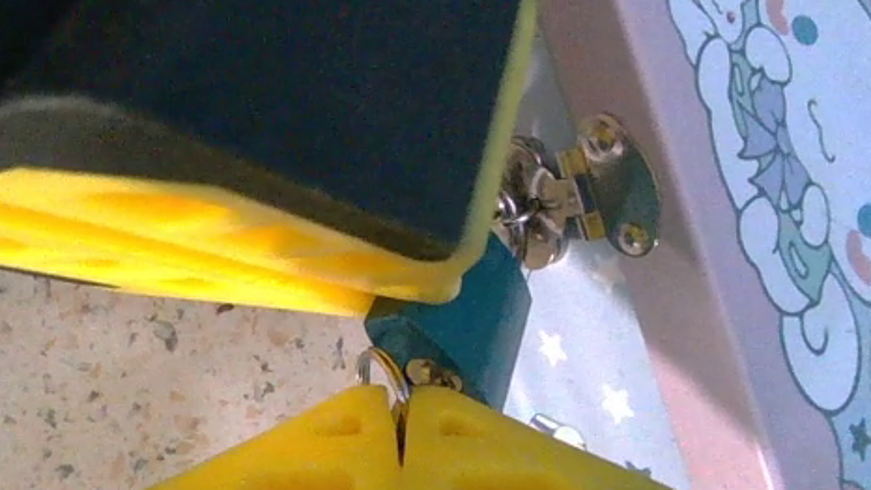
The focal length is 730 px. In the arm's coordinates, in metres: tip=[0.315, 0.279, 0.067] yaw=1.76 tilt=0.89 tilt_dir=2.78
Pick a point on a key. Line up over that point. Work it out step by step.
Key: pixel (391, 374)
Where the gripper would land: (245, 405)
Error right in the image ≈ -0.002 m
Error up in the image ≈ 0.006 m
Image right, in the arm's axes = (cos(yaw), sin(yaw)) = (cos(1.76), sin(1.76)) = (-0.188, 0.982)
Image up, in the arm's axes = (-sin(yaw), cos(yaw)) = (-0.982, -0.188)
Move = error right × image right + error up × image up = -0.002 × (-0.188, 0.982) + 0.006 × (-0.982, -0.188) = (-0.006, -0.003) m
New position = tip + move = (0.315, 0.279) + (-0.006, -0.003) = (0.309, 0.276) m
Distance to move = √((-0.006)² + (-0.003)²) = 0.007 m
Lined up before the move (within 0.02 m)? 0.007 < 0.02, so yes
